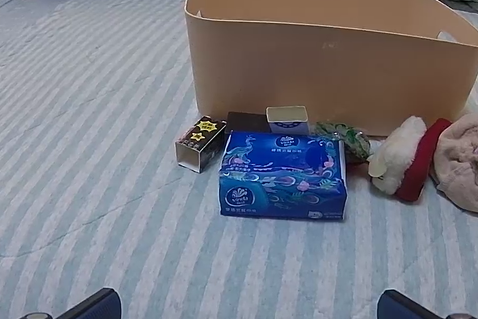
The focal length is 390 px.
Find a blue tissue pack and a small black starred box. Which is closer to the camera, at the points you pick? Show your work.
Blue tissue pack: at (284, 183), depth ≈ 27.2 cm
Small black starred box: at (200, 144), depth ≈ 32.5 cm
Depths: 27.2 < 32.5
Answer: blue tissue pack
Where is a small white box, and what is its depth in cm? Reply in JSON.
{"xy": [288, 119], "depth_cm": 30.3}
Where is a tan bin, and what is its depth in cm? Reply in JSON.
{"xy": [334, 68], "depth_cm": 31.0}
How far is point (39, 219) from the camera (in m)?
0.291
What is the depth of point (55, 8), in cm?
72.1
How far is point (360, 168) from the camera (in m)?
0.332
